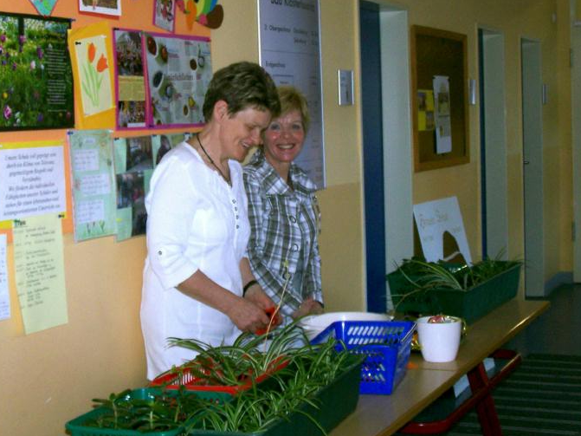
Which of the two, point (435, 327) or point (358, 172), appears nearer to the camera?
point (435, 327)

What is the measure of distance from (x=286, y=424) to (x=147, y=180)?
123 cm

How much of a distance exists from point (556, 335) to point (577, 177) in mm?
2657

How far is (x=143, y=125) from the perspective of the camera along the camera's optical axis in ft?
9.93

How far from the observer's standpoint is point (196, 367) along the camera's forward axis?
2.40m

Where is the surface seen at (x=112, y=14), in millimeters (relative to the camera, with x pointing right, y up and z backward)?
(-540, 618, -2861)

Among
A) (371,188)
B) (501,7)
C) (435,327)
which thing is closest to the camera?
(435,327)

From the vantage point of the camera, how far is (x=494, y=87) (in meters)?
7.44

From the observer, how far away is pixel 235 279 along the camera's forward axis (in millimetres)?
3007

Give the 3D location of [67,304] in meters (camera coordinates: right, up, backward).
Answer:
(-0.64, -0.25, -2.72)

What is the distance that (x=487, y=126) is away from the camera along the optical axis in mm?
7546

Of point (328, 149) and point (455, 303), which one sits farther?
point (328, 149)

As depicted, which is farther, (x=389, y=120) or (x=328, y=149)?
(x=389, y=120)

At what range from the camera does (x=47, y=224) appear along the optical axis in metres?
2.62

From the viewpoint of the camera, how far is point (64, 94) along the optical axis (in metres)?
2.66

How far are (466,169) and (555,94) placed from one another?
2.98m

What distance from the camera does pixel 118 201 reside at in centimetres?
292

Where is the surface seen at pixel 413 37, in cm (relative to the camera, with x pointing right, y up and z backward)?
(71, 104, -544)

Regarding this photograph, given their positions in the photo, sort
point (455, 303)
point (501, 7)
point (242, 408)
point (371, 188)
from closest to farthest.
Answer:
point (242, 408) < point (455, 303) < point (371, 188) < point (501, 7)

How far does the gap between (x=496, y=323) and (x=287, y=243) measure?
89 cm

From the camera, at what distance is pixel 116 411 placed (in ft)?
6.85

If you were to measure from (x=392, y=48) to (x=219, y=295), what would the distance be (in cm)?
301

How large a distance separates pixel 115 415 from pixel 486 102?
5.93m
